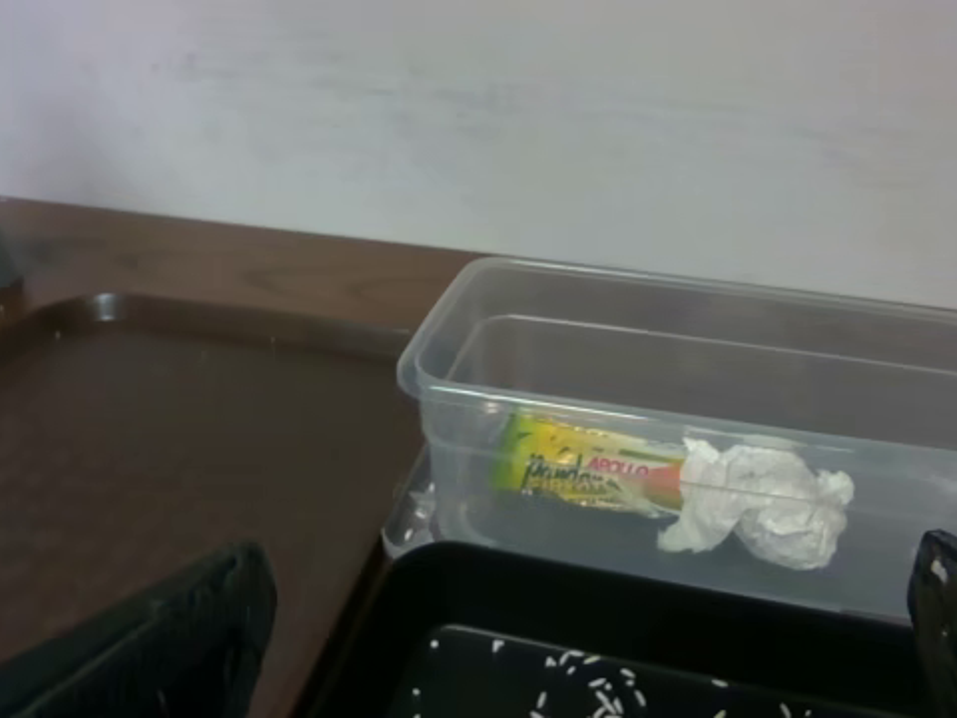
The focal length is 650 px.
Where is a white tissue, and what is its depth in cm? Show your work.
Pixel: (754, 495)
Opposite edges: (682, 495), (844, 516)
Size in the image = √((844 - 682)² + (516 - 495)²) = 163 px
True size ≈ 6.5 cm
Depth = focal length · true size / size in the image = 650 · 6.5 / 163 = 25.9 cm
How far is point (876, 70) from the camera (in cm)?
51.5
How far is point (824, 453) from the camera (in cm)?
24.4
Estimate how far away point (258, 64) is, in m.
0.565
